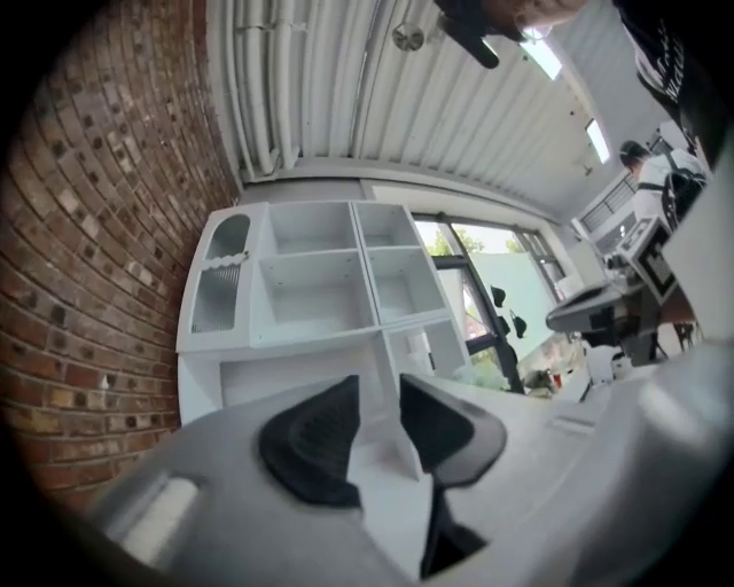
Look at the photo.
checking depth order, the spot at pixel [241, 263] or the spot at pixel [282, 336] nearer the camera?
A) the spot at pixel [282, 336]
B) the spot at pixel [241, 263]
B
How far away from the viewer does the spot at pixel [361, 185] sit?
A) 1399 mm
B) 3232 mm
C) 921 mm
D) 2127 mm
A
The spot at pixel [383, 232] farther than the spot at pixel [271, 306] by?
A) 360 mm
B) 593 mm
A
What depth would a depth sensor at the camera report for the spot at pixel [293, 142]?
A) 514 mm
B) 1126 mm
B
Please report the distance between the lens and the spot at pixel [286, 198].
A) 404 mm
B) 693 mm
C) 1189 mm
C
From the spot at pixel [293, 142], how far is the spot at pixel [383, 232]?
A) 2574 mm
B) 1187 mm
B
